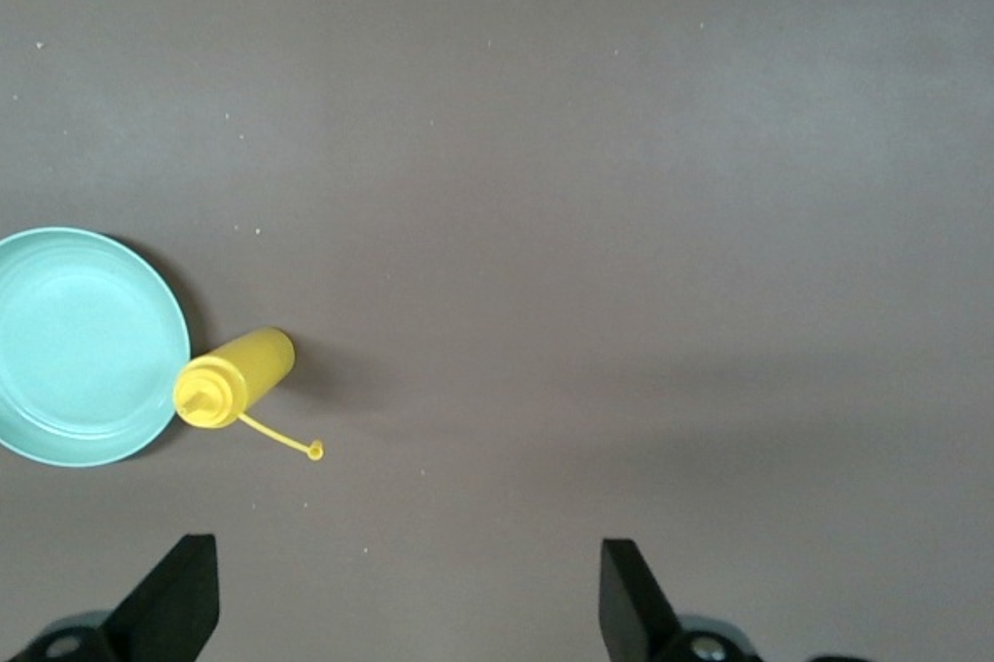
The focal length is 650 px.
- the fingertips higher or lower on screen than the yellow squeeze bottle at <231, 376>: lower
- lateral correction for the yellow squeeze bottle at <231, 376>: left
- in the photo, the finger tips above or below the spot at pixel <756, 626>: above
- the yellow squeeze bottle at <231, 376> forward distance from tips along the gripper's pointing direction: 25.4 centimetres
